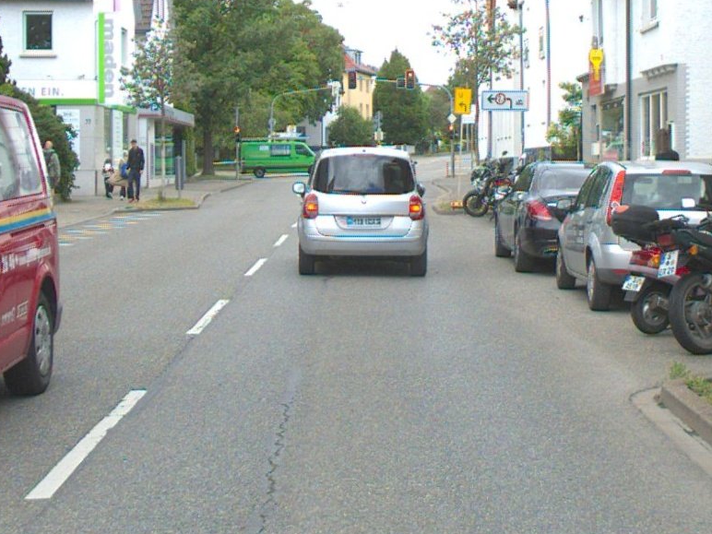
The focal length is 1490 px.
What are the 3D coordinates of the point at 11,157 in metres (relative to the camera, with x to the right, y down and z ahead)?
(-2.12, -0.65, 9.24)

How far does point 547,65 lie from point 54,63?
17.2 m

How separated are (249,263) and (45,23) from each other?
3770 cm

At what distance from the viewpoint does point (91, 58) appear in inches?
2046

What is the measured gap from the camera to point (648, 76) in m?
33.3

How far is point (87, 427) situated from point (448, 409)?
2138mm

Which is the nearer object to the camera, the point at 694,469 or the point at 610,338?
the point at 694,469

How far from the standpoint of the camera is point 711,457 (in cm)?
775

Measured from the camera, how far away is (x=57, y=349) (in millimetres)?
10142

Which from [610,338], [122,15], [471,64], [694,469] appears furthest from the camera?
[122,15]

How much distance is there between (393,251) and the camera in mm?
18196

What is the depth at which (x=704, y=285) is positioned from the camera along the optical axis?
11494 millimetres

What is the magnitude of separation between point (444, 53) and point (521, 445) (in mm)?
33173

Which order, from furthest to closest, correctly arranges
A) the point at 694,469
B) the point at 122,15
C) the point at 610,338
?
the point at 122,15 > the point at 610,338 > the point at 694,469

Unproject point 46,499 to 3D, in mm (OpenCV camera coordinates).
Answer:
(-1402, 999, 6891)

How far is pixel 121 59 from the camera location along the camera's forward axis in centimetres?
5223

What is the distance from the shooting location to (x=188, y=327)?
528 inches

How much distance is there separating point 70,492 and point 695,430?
3.61 metres

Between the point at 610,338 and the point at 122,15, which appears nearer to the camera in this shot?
the point at 610,338

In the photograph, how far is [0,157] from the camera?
914 cm

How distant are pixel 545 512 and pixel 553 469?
93cm

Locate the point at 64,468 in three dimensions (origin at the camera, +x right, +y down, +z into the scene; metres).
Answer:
(-1.43, 0.94, 7.46)
